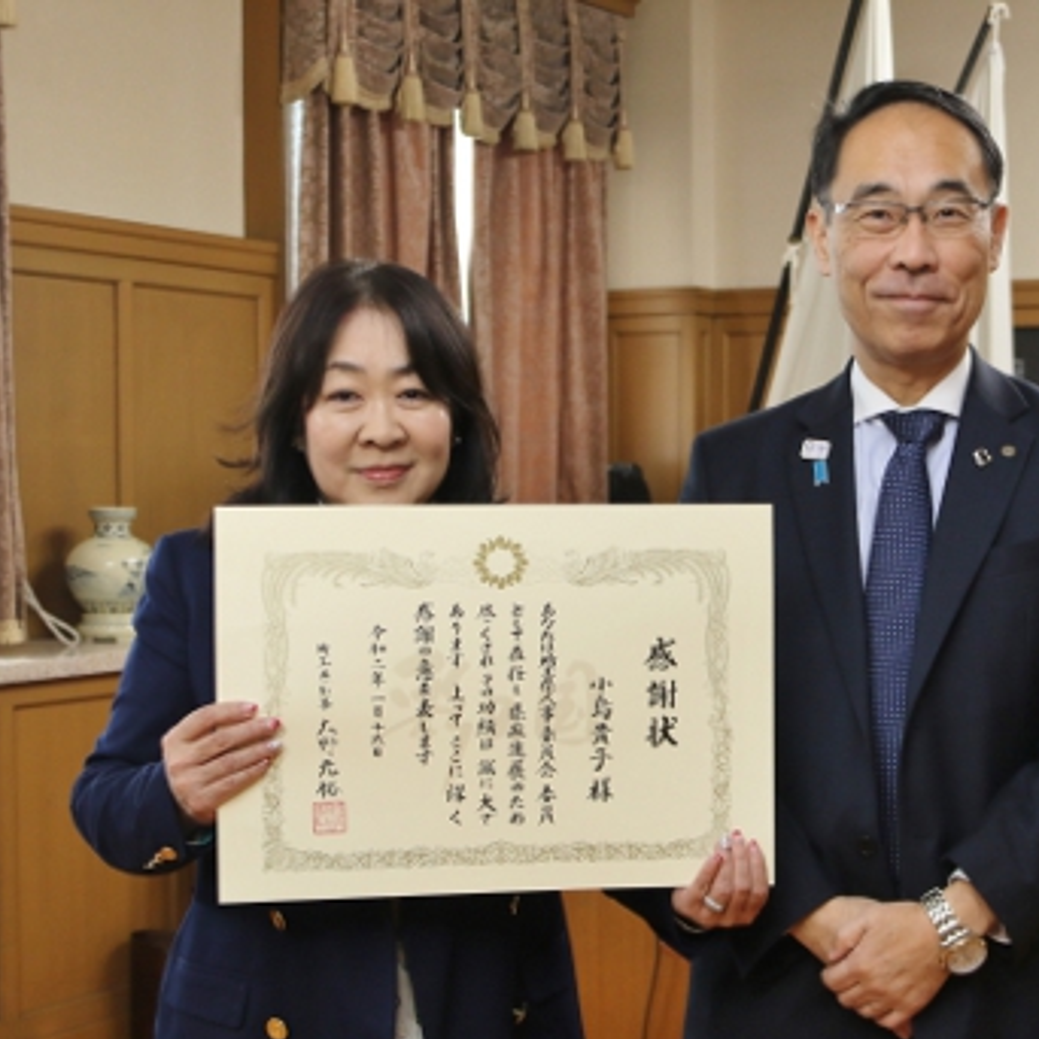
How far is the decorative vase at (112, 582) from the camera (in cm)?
482.8
